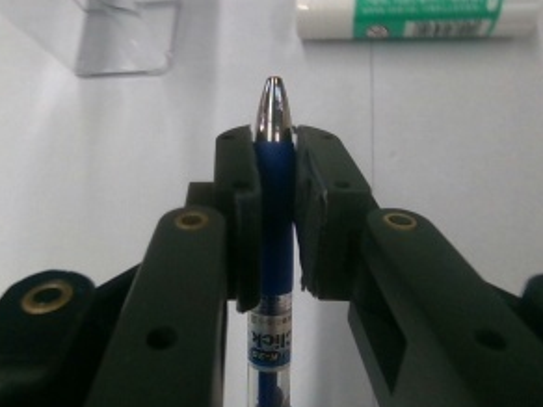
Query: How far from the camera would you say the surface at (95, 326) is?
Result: 6.2 cm.
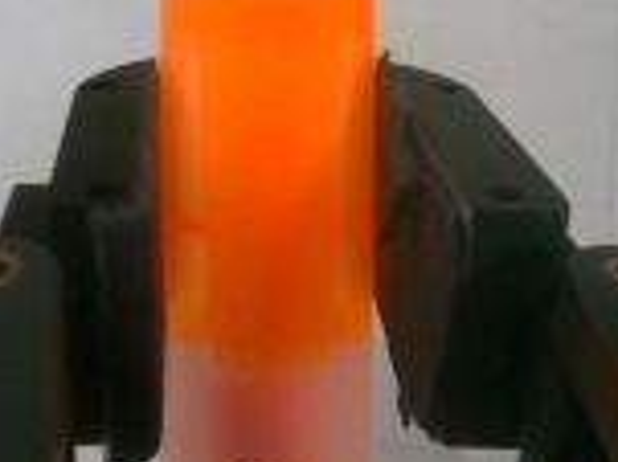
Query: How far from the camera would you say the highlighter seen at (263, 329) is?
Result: 10.0 cm.
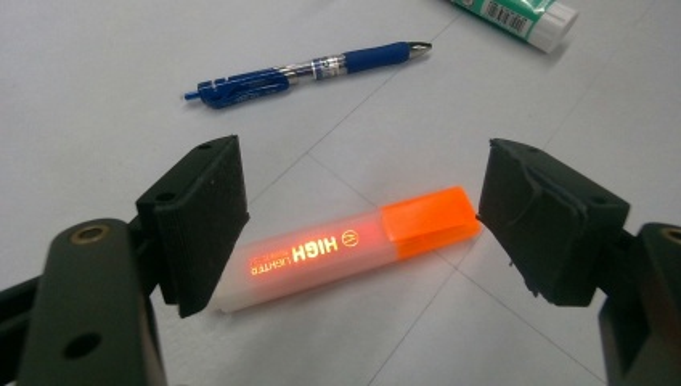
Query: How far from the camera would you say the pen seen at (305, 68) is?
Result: 20.1 cm.
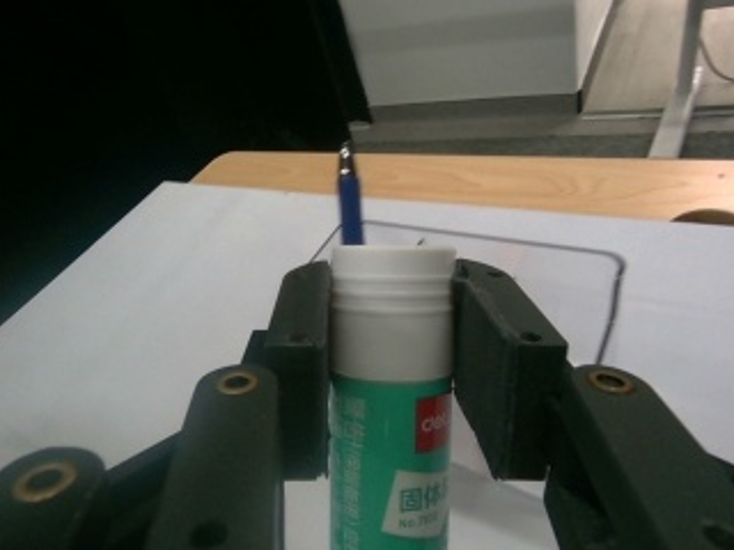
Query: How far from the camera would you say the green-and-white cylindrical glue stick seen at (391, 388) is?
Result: 8.7 cm.
